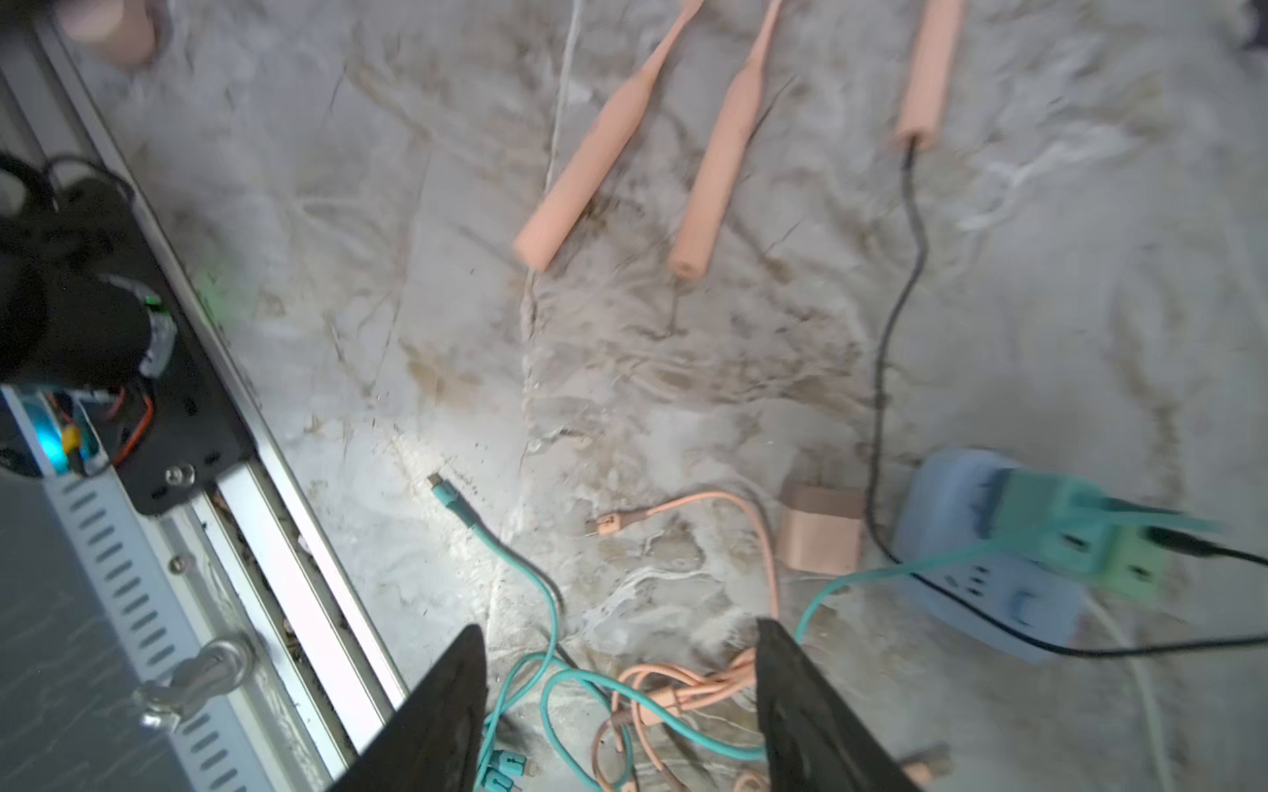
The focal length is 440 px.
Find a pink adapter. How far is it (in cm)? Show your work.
Position in the image: (819, 532)
Edges: (780, 522), (863, 535)
Size in the image = √((863 − 780)² + (535 − 522)²) = 84 px
Real size ≈ 4.7 cm
Depth = focal length × real size / size in the image = 440 × 4.7 / 84 = 24.6 cm
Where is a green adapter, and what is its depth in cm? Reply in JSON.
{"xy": [1056, 521], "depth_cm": 21.4}
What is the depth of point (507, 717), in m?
0.267
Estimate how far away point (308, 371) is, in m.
0.284
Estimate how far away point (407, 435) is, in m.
0.281
